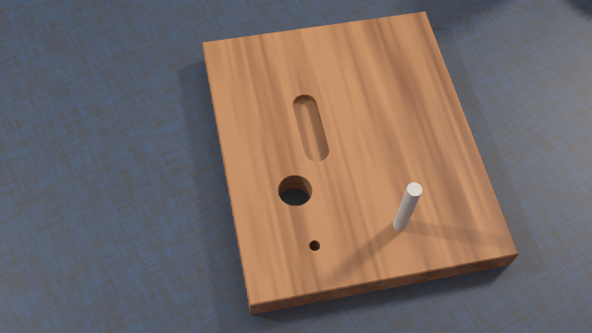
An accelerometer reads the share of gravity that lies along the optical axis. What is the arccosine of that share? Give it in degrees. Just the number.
29
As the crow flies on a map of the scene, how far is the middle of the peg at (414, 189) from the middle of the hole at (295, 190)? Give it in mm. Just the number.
48
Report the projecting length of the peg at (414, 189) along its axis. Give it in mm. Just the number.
34
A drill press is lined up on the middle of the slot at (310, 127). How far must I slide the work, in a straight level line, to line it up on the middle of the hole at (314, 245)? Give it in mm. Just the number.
59
